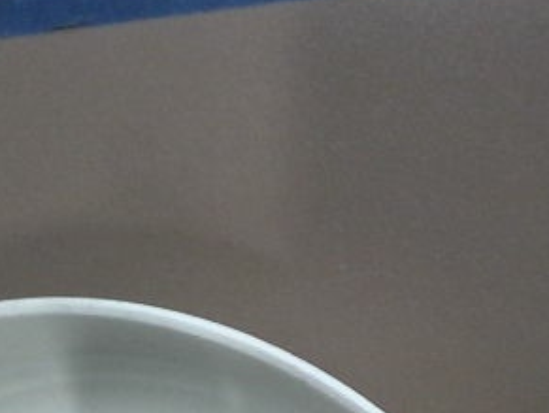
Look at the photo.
point column 65, row 159 distance from viewpoint: 20.0 centimetres.
point column 100, row 310 z-depth: 17.8 centimetres.
range point column 100, row 310 to point column 340, row 14: 7.8 centimetres.
distance from point column 400, row 148 to point column 44, row 117: 8.1 centimetres.
distance from point column 65, row 159 to point column 370, row 76: 7.1 centimetres.
